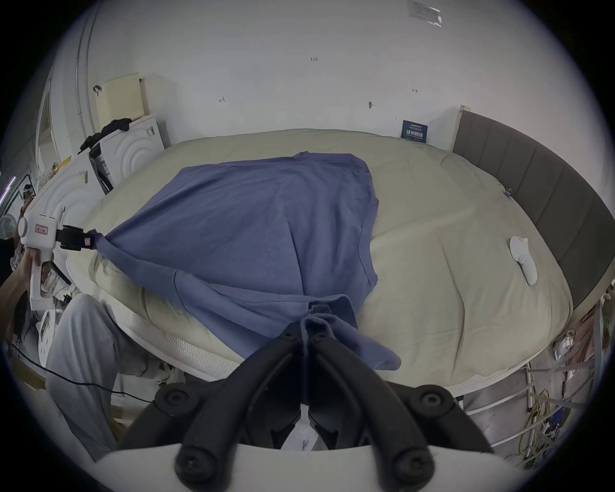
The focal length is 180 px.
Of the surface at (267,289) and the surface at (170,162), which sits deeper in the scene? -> surface at (170,162)
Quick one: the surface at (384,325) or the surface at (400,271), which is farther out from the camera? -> surface at (400,271)
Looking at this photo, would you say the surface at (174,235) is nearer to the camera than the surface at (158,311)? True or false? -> false
